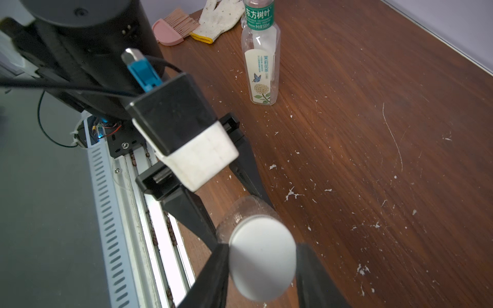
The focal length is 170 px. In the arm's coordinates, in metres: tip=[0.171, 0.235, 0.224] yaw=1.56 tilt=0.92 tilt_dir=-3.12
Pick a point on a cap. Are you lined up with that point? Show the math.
Cap: pixel (263, 263)
Going straight down, the gripper lands at: (256, 253)
Gap right in the picture ≈ 0.004 m
Gap up in the picture ≈ -0.004 m
Picture right, in the arm's axes = (cos(yaw), sin(yaw)) = (cos(1.56), sin(1.56)) = (0.011, 1.000)
Picture up, in the arm's axes = (-sin(yaw), cos(yaw)) = (-1.000, 0.011)
Move = gap right * picture right + gap up * picture up = 0.004 * (0.011, 1.000) + (-0.004) * (-1.000, 0.011) = (0.004, 0.004) m
Target = tip + move = (0.171, 0.235) + (0.004, 0.004) = (0.175, 0.239) m
Length of the move = sqrt(0.004^2 + 0.004^2) = 0.006 m
Lined up (within 0.02 m)? 0.006 < 0.02, so yes
